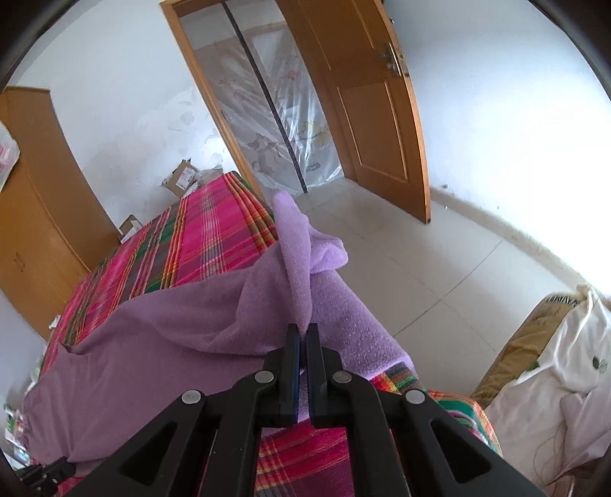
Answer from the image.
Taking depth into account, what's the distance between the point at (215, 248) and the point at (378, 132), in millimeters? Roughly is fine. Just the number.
1294
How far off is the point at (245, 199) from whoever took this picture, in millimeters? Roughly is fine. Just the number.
379
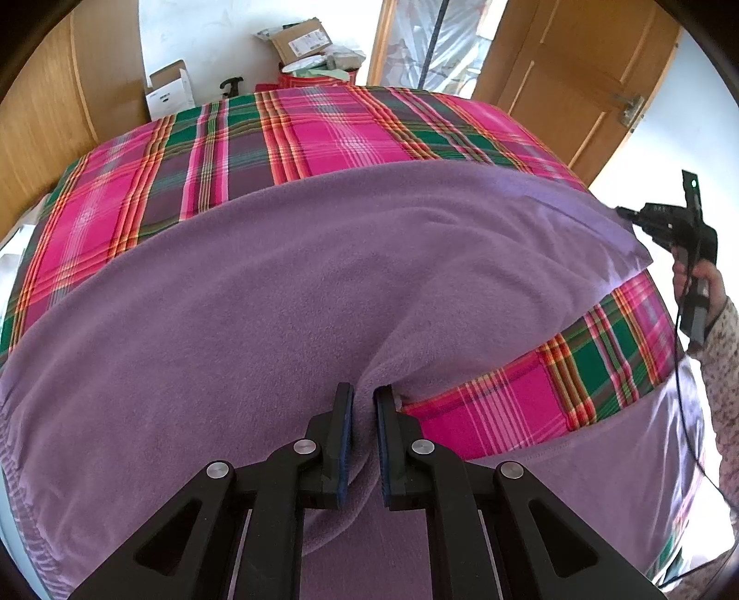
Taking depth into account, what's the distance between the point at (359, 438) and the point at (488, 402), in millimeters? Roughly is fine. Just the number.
76
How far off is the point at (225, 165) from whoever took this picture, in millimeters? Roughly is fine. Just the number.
197
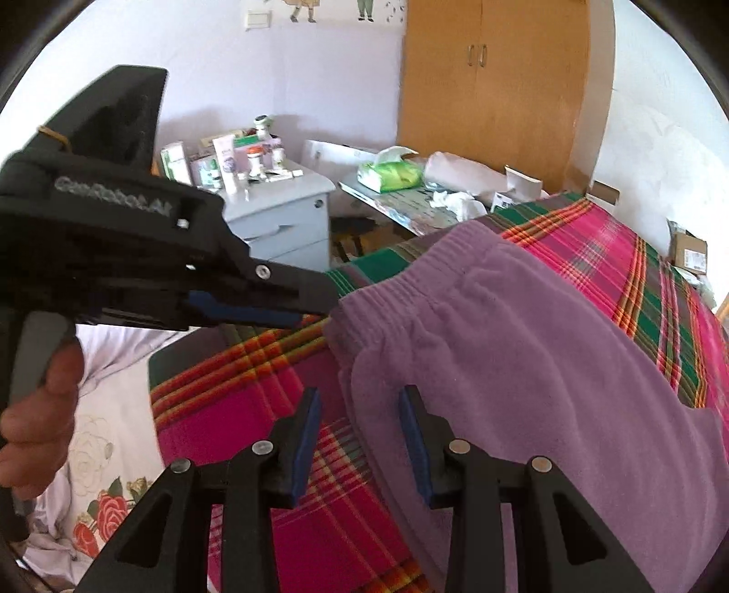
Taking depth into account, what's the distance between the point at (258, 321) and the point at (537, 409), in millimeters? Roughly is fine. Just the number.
142
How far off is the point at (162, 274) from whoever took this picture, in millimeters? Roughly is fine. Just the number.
70
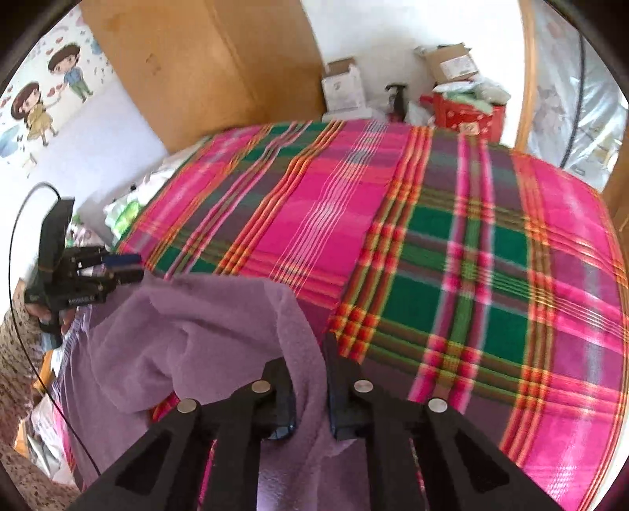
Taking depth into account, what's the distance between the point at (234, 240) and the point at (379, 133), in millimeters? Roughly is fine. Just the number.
236
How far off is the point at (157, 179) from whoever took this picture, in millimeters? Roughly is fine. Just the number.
586
